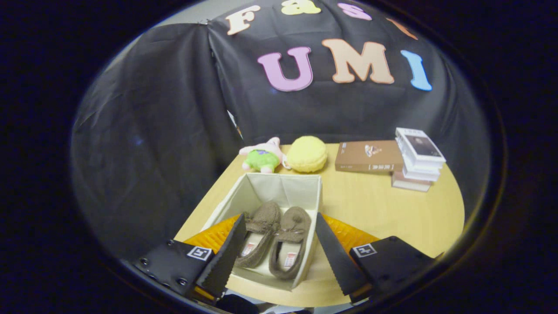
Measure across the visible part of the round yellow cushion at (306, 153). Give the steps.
True size ≈ 15.2 cm
Endpoints: (287, 153), (326, 153)
Size in pixels = 326 - 287 = 39 px
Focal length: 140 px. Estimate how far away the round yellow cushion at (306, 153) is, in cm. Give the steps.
Distance = focal length * true size / size in pixels = 140 * 15.2 / 39 = 54.6 cm
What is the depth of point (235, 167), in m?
0.71
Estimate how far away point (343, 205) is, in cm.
40.6
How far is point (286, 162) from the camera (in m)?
0.60
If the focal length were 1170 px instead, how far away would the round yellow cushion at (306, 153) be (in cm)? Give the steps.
Distance = focal length * true size / size in pixels = 1170 * 15.2 / 39 = 456.0 cm
